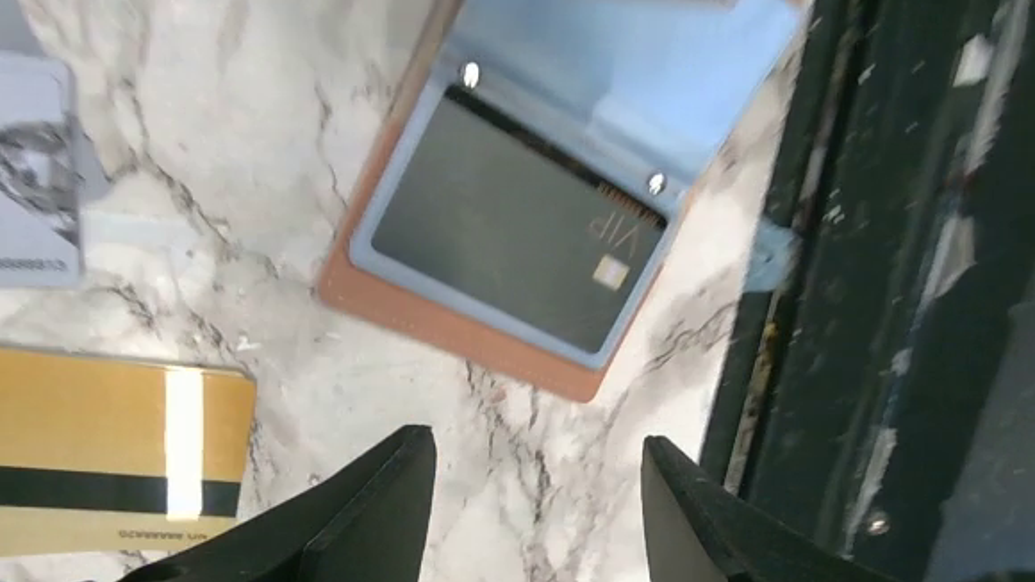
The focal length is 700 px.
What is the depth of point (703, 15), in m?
0.214
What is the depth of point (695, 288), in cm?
26.3
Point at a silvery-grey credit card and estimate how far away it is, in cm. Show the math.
Pixel: (495, 215)
Edge pixels: (409, 164), (634, 283)
Size in the image = sqrt((634 - 409)^2 + (283 - 164)^2) = 255 px
Real size ≈ 8.4 cm
Depth = focal length * real size / size in the image = 700 * 8.4 / 255 = 23.1 cm
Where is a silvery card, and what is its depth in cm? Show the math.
Pixel: (31, 177)
Edge pixels: (33, 59), (33, 286)
Size in the image = 286 - 59 = 227 px
Real size ≈ 5.8 cm
Depth = focal length * real size / size in the image = 700 * 5.8 / 227 = 17.9 cm
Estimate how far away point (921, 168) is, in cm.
28.4
